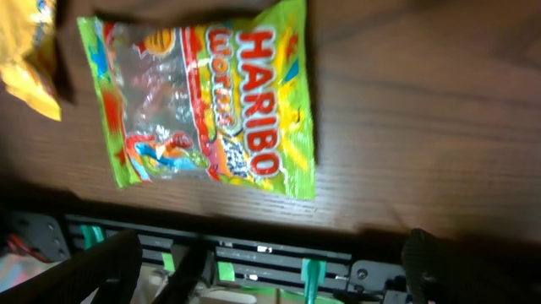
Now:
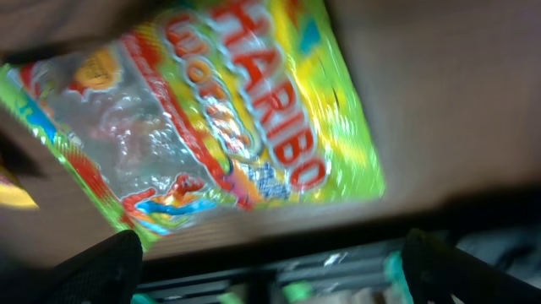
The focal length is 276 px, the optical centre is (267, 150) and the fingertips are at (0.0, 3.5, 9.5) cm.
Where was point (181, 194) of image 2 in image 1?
[171, 147]
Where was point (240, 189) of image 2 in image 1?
[215, 157]
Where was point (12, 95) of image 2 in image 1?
[89, 37]
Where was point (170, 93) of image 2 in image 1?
[196, 71]
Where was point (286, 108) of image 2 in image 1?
[265, 110]
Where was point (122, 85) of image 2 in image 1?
[168, 55]
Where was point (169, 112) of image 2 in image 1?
[191, 83]
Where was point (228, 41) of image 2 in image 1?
[243, 55]
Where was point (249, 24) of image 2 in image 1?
[259, 49]
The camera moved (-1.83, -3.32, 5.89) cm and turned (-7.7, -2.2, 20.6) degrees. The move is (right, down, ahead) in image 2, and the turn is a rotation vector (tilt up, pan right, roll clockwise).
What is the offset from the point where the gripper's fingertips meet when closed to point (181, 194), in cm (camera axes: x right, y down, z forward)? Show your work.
Same point in image 1: (171, 147)
Lens distortion: small
With the camera's turn undone = (171, 147) rotated by (7.7, 2.2, -20.6) degrees = (181, 143)
Parallax in y = 143 - 194 = -51 px
Pixels from centre = 143 - 150 = -7 px
Depth = (focal length · move down - pixels from centre · move ahead) / parallax = (276 · (-3.32) - (-7) · 5.89) / (-51) = (-916.32 - (-41.23)) / (-51) = -875.09 / (-51) = 17.2 cm
Right of the camera = (x - centre x) · depth / focal length = (181 - 267) · 17.2 / 276 = -5.4 cm
Down from the camera = (y - centre y) · depth / focal length = (194 - 150) · 17.2 / 276 = 2.7 cm
Offset = (right, down, depth) - fingertips = (-5.4, 2.7, 17.2) - (0.0, 3.5, 9.5) = (-5.4, -0.8, 7.7) cm
Between the fingers? no
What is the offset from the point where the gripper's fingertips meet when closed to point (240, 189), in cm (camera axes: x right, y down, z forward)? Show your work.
Same point in image 1: (215, 157)
Lens distortion: small
With the camera's turn undone = (215, 157) rotated by (7.7, 2.2, -20.6) degrees = (225, 137)
Parallax in y = 137 - 189 = -52 px
Pixels from centre = 137 - 150 = -13 px
Depth = (focal length · move down - pixels from centre · move ahead) / parallax = (276 · (-3.32) - (-13) · 5.89) / (-52) = (-916.32 - (-76.57)) / (-52) = -839.75 / (-52) = 16.1 cm
Right of the camera = (x - centre x) · depth / focal length = (240 - 267) · 16.1 / 276 = -1.6 cm
Down from the camera = (y - centre y) · depth / focal length = (189 - 150) · 16.1 / 276 = 2.3 cm
Offset = (right, down, depth) - fingertips = (-1.6, 2.3, 16.1) - (0.0, 3.5, 9.5) = (-1.6, -1.2, 6.6) cm
Between the fingers? no
